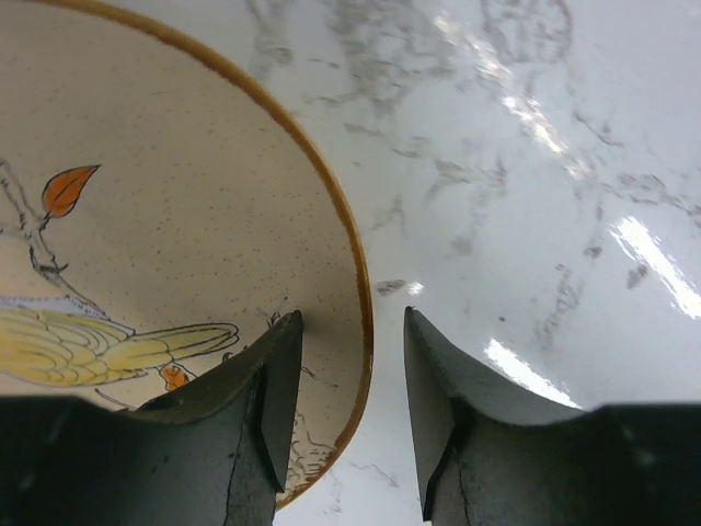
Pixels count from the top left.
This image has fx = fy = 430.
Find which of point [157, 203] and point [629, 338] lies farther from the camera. point [629, 338]
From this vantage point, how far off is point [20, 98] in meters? 0.125
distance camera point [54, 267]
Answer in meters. 0.144
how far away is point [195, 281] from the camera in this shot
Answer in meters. 0.152
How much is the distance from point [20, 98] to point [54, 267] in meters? 0.054
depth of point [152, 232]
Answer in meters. 0.145
